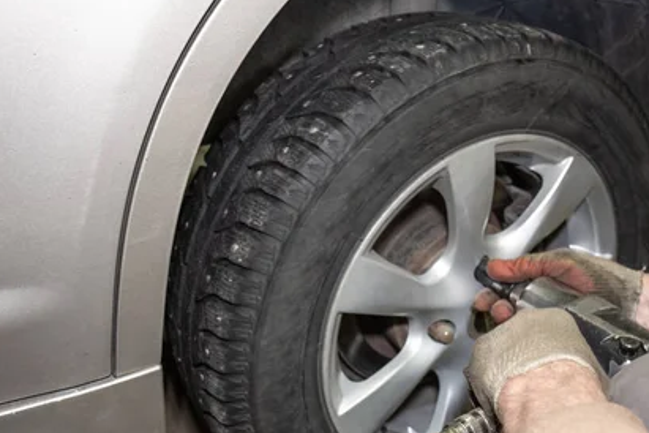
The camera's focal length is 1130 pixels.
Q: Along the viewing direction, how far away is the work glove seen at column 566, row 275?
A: 53.1 in
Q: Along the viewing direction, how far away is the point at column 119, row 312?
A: 44.1 in
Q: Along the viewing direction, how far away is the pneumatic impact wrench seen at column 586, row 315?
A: 48.1 in
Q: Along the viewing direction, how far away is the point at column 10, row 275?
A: 40.8 in
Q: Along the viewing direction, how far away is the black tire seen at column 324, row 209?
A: 47.4 in
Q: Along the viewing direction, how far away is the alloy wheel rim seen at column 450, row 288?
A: 54.3 in
